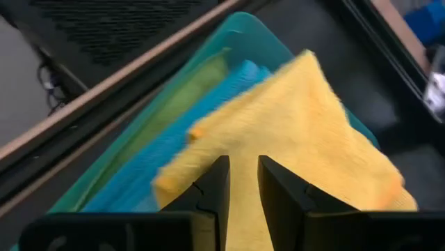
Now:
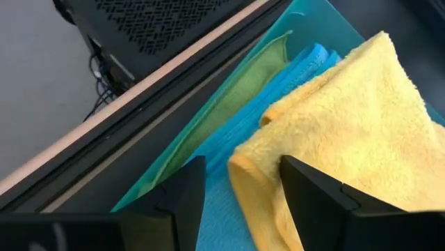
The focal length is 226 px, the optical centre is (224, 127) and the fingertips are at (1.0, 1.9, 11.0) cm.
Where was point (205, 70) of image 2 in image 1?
[146, 84]
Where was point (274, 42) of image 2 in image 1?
[212, 59]
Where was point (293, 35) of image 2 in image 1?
[232, 51]
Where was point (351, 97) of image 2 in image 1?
[276, 112]
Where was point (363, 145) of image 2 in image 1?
[290, 153]
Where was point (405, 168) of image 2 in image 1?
[331, 173]
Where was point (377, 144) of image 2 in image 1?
[303, 151]
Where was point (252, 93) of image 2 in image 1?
[186, 108]
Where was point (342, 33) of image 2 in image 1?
[276, 50]
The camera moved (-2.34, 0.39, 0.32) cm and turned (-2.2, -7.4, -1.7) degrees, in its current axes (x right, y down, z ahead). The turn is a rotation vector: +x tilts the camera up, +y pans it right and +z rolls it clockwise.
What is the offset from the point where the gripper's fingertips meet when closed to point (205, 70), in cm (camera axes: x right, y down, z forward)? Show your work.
Match in image 1: (146, 84)
Lens distortion: small
With the camera's turn undone = (146, 84) rotated by (2.2, 7.4, 1.7) degrees = (178, 75)
Parallax in x = 178 - 205 = -27 px
Pixels from centre = 178 - 224 = -46 px
Depth = (focal length * move right - pixels from centre * move ahead) / parallax = (226 * (-2.34) - (-46) * 0.32) / (-27) = (-528.84 - (-14.72)) / (-27) = -514.12 / (-27) = 19.0 cm
Right of the camera = (x - centre x) * depth / focal length = (205 - 224) * 19.0 / 226 = -1.6 cm
Down from the camera = (y - centre y) * depth / focal length = (70 - 127) * 19.0 / 226 = -4.8 cm
Offset = (right, down, depth) - fingertips = (-1.6, -4.8, 19.0) - (1.0, 1.9, 11.0) = (-2.6, -6.7, 8.0) cm
Is that point where the fingertips would close? no
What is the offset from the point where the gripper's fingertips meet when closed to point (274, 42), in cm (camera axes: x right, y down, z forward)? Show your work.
Match in image 1: (212, 59)
Lens distortion: small
With the camera's turn undone = (212, 59) rotated by (2.2, 7.4, 1.7) degrees = (243, 49)
Parallax in x = 243 - 274 = -31 px
Pixels from centre = 243 - 224 = 19 px
Depth = (focal length * move right - pixels from centre * move ahead) / parallax = (226 * (-2.34) - 19 * 0.32) / (-31) = (-528.84 - 6.08) / (-31) = -534.92 / (-31) = 17.3 cm
Right of the camera = (x - centre x) * depth / focal length = (274 - 224) * 17.3 / 226 = 3.8 cm
Down from the camera = (y - centre y) * depth / focal length = (42 - 127) * 17.3 / 226 = -6.5 cm
Offset = (right, down, depth) - fingertips = (3.8, -6.5, 17.3) - (1.0, 1.9, 11.0) = (2.8, -8.4, 6.3) cm
Is that point where the fingertips would close? no
